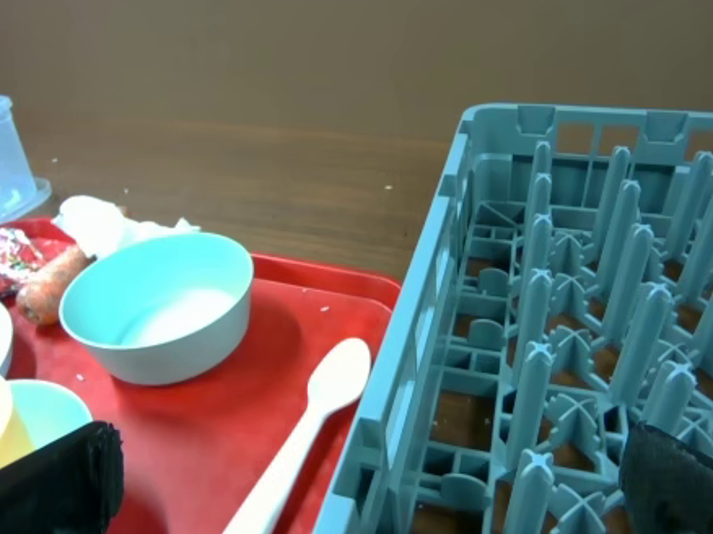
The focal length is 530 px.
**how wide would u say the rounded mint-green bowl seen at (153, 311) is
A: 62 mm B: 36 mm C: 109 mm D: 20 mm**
C: 109 mm

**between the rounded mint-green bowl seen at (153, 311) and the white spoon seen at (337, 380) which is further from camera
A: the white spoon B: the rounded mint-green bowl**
B: the rounded mint-green bowl

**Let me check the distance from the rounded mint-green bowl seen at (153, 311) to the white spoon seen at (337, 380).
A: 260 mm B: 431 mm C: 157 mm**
C: 157 mm

